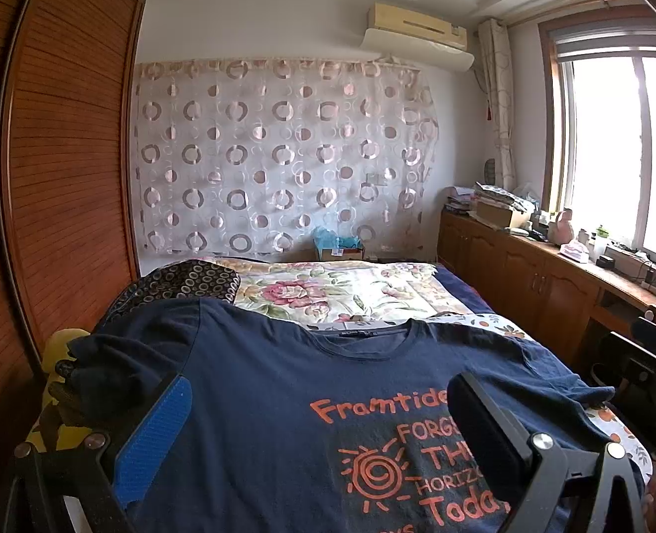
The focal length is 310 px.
Comparing how far the surface at (482, 166) and the surface at (251, 61) are from the camera, the nearer is the surface at (251, 61).
Comparing how far the surface at (322, 384) and the surface at (396, 487) are from the camera, the nearer is the surface at (396, 487).
From where the picture was taken, the surface at (373, 130) is about 2.07 m away.
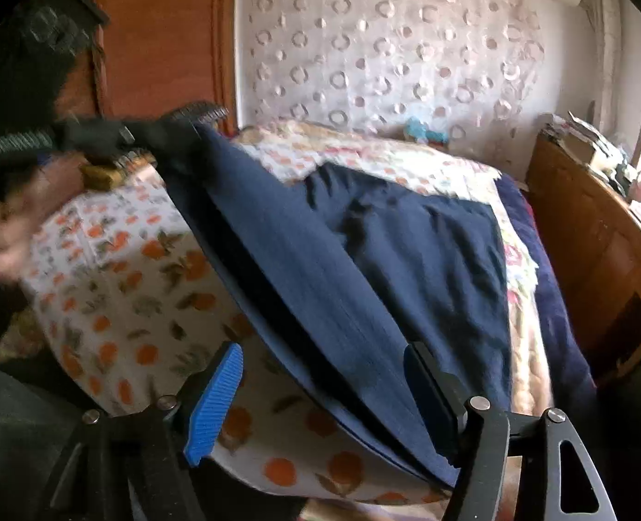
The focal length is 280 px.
Comparing how far the surface at (498, 65) and the surface at (552, 305) are from the camera, the nearer is the surface at (552, 305).
Comparing how far the surface at (156, 362) and the surface at (334, 87) are from the camera, the nearer is the surface at (156, 362).
From where the picture was taken, the surface at (210, 226) is about 0.16 m away.
